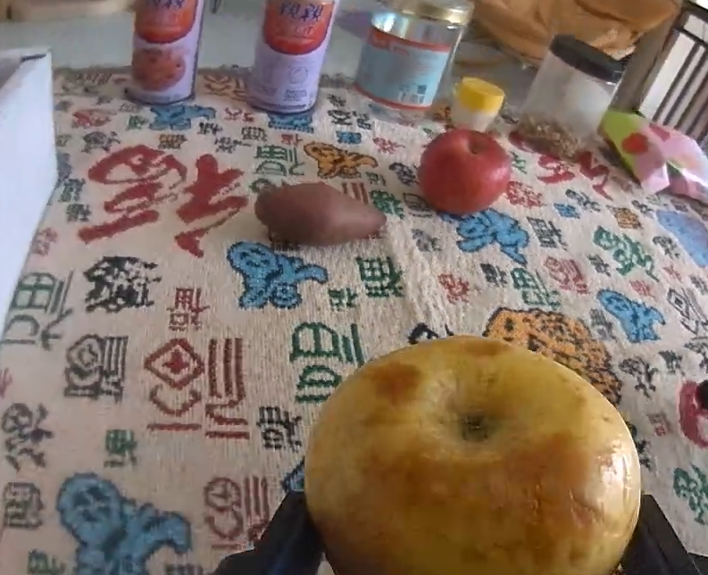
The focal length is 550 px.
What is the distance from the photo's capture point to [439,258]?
36.5cm

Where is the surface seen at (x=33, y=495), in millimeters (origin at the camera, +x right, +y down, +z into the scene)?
(-144, 82, 199)

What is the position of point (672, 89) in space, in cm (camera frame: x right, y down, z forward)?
(132.5, -91.6, 200.5)

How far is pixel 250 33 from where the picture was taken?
204.6 centimetres

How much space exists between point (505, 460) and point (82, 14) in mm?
2580

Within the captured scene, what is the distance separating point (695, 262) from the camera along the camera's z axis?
45.1 cm

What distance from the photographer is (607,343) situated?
340 mm

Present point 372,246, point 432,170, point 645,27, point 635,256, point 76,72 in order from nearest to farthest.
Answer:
point 372,246
point 432,170
point 635,256
point 76,72
point 645,27

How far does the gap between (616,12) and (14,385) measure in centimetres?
242.9

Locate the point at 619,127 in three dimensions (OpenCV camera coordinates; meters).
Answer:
(0.287, -0.189, 0.551)

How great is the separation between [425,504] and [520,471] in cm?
1.5

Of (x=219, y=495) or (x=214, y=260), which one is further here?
(x=214, y=260)

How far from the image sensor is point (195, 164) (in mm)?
394

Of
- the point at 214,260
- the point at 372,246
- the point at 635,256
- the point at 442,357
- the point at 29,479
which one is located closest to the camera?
the point at 442,357

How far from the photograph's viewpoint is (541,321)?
0.340 metres

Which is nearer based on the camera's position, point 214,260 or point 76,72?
point 214,260

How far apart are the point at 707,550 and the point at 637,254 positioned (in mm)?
276

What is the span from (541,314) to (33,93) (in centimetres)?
34.9

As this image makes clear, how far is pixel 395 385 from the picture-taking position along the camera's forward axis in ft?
0.300

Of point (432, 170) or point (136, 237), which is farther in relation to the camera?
point (432, 170)

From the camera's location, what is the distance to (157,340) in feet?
0.895

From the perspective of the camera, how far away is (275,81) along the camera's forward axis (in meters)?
0.451

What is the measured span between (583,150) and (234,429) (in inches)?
19.73
